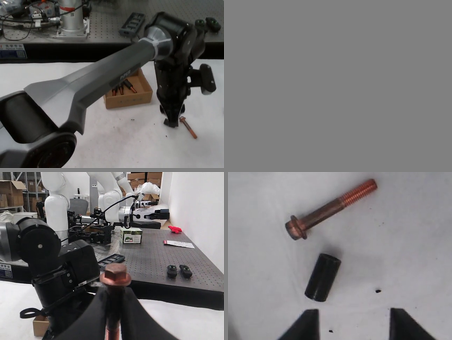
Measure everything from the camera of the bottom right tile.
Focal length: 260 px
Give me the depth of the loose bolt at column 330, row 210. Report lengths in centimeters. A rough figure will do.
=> That's 20 cm.
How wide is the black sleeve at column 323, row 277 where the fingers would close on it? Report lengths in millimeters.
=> About 18 mm.
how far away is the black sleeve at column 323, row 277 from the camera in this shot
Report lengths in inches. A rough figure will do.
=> 8 in from the camera.
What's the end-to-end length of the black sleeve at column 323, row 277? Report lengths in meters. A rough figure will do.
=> I'd put the black sleeve at column 323, row 277 at 0.04 m.
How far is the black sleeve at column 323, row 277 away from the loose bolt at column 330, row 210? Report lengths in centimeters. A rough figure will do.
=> My estimate is 5 cm.
